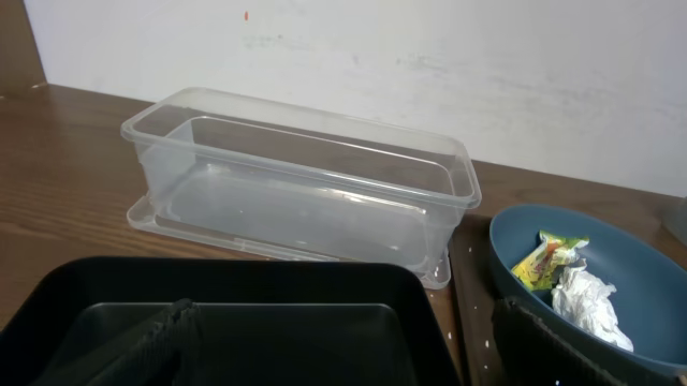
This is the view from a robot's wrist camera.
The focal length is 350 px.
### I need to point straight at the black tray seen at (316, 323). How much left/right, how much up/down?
Left by 24 millimeters and down by 147 millimeters.

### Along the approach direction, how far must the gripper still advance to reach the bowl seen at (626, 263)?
Roughly 234 millimeters.

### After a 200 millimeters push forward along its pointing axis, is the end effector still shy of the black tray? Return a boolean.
False

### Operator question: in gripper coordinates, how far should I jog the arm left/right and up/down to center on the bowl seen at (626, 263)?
Right by 306 millimeters and down by 161 millimeters.

